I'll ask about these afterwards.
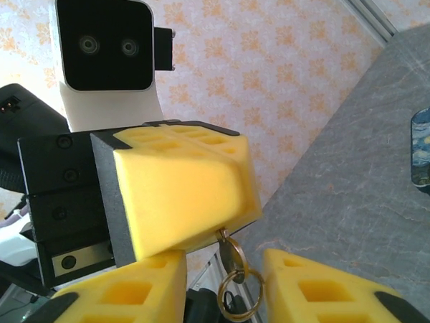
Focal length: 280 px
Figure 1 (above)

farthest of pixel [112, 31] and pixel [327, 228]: Pixel [327, 228]
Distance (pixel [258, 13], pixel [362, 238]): 57cm
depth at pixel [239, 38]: 70cm
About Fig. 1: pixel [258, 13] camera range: 69cm
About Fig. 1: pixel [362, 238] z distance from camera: 42cm
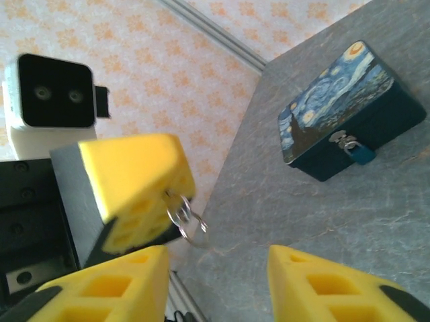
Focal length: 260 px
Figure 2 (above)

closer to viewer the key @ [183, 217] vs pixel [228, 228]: The key @ [183, 217]
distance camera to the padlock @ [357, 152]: 35cm
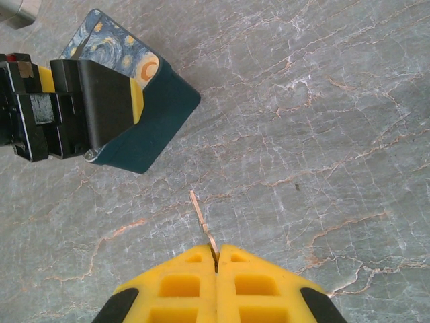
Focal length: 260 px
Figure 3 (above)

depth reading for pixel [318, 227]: 22cm
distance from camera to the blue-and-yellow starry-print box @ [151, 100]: 26cm
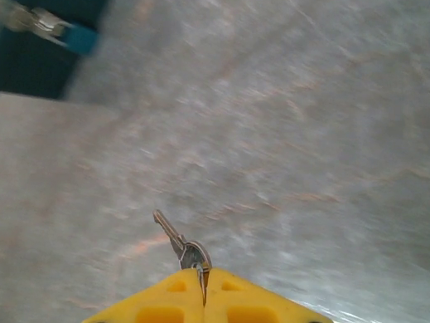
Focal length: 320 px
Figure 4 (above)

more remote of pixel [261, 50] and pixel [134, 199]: Pixel [134, 199]
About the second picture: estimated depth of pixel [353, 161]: 38cm
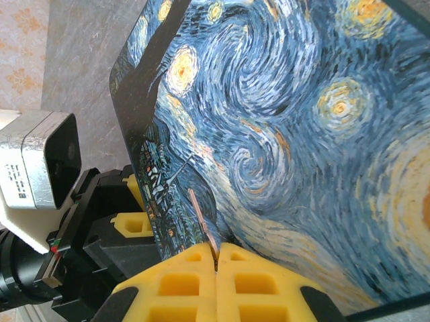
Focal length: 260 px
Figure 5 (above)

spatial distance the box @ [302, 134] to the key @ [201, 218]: 5cm
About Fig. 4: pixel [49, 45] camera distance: 27cm
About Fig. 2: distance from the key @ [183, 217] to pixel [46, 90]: 11cm
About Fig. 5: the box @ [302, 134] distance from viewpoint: 8cm
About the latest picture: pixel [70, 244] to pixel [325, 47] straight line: 15cm
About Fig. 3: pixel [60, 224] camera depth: 37cm
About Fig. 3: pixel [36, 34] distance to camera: 56cm
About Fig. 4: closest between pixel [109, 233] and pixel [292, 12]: Pixel [292, 12]
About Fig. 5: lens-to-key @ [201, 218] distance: 11cm
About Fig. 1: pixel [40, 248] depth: 12cm
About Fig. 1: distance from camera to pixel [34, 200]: 12cm
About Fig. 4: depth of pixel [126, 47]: 26cm
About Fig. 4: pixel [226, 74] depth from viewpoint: 19cm
